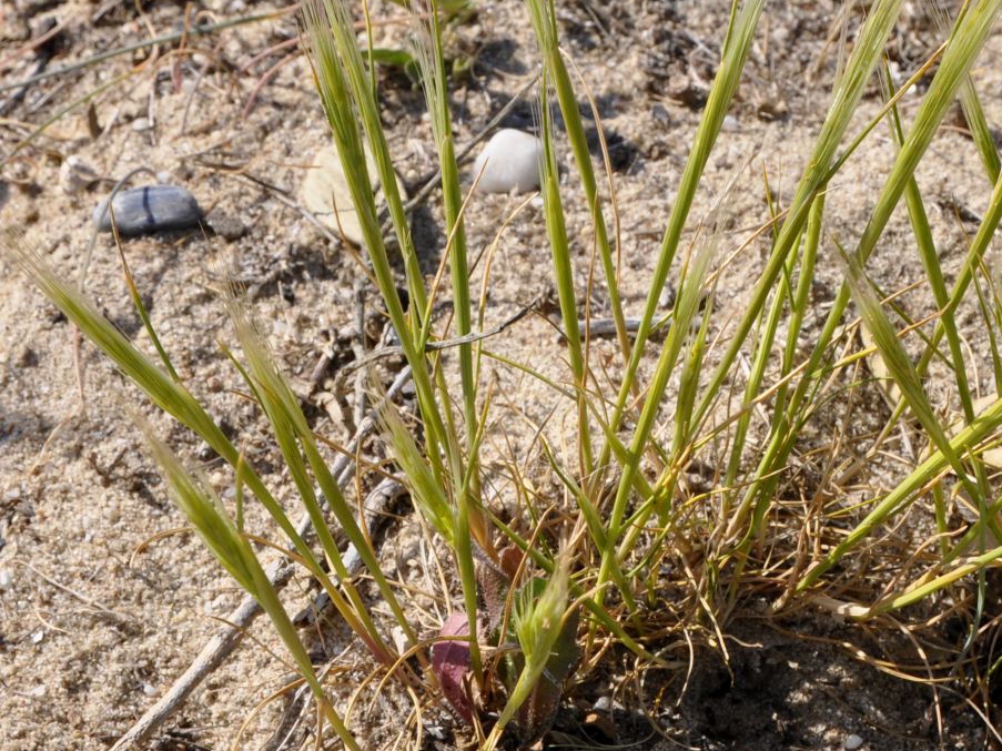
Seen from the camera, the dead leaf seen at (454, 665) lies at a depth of 23.6 cm.
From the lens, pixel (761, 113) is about 32.9 cm away.
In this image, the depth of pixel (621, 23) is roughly 34.5 cm.
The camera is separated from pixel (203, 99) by 33.6 cm.
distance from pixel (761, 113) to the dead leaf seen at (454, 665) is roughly 14.2 cm
